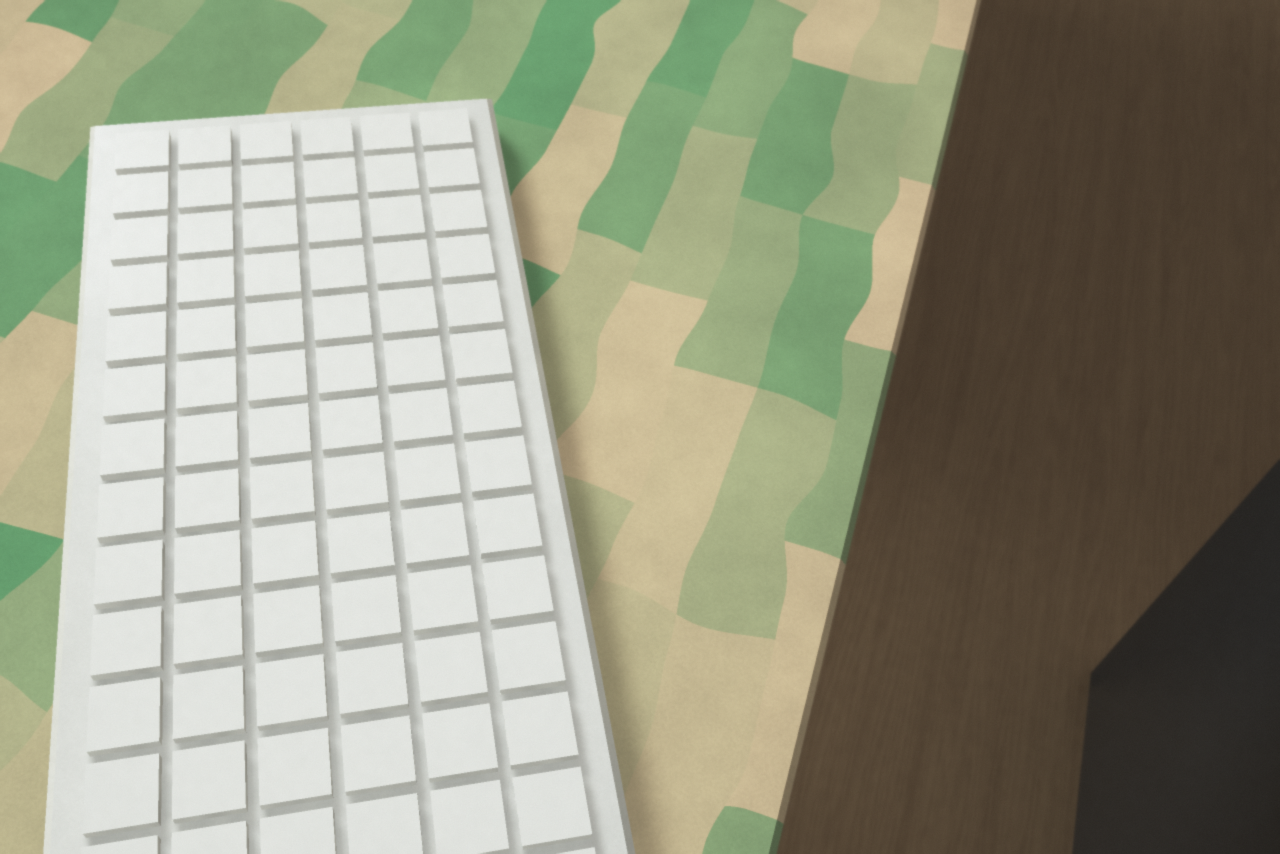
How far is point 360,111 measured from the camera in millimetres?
425

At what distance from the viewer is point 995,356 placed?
134.3 cm

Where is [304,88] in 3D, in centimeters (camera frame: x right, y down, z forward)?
(-11.8, -11.9, 45.0)

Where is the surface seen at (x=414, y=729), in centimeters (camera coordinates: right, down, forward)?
(-5.4, 7.2, 30.5)

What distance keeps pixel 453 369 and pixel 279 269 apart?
63 mm

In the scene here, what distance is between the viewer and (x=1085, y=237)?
4.772 ft

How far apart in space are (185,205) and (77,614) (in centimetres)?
13.7

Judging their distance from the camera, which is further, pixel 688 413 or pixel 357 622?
pixel 688 413

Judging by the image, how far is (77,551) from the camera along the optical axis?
1.067 ft

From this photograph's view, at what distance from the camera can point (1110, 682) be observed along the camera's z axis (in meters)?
1.077

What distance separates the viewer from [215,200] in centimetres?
39.3

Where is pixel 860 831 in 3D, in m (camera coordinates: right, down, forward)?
(0.180, 0.330, 1.044)

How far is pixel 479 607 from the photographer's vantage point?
0.325 m

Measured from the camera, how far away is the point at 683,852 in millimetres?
307

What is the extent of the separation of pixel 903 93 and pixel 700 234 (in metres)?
0.109

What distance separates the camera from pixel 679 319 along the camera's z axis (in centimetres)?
40.2

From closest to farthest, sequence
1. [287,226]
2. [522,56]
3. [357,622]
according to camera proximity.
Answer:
1. [357,622]
2. [287,226]
3. [522,56]

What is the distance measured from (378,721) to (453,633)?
0.029 meters

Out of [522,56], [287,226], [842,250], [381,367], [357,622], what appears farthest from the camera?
[522,56]

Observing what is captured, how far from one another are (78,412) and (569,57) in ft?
0.720

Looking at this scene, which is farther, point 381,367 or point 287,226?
point 287,226

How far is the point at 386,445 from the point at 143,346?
7.6 centimetres

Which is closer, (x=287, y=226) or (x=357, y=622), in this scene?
(x=357, y=622)
